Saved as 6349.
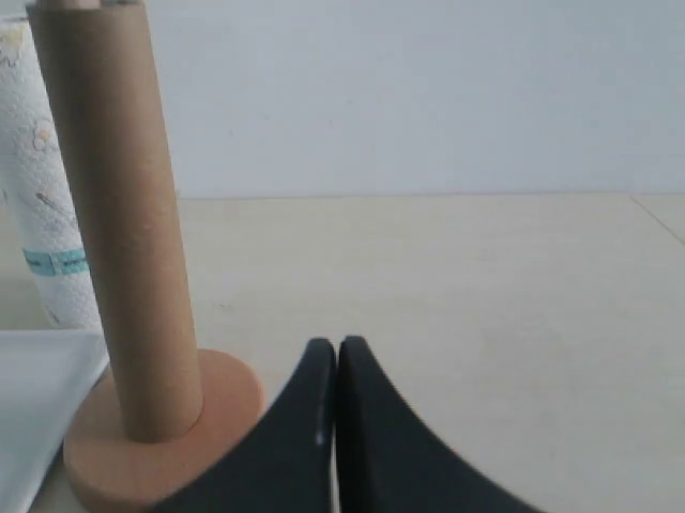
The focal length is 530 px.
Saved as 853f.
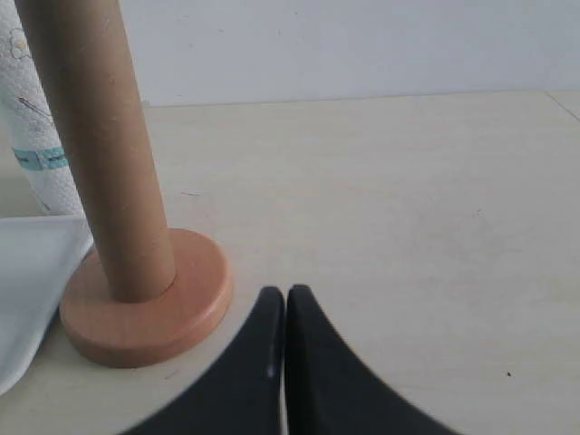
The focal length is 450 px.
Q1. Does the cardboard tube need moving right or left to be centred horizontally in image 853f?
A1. right

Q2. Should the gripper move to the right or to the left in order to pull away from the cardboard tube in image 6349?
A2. right

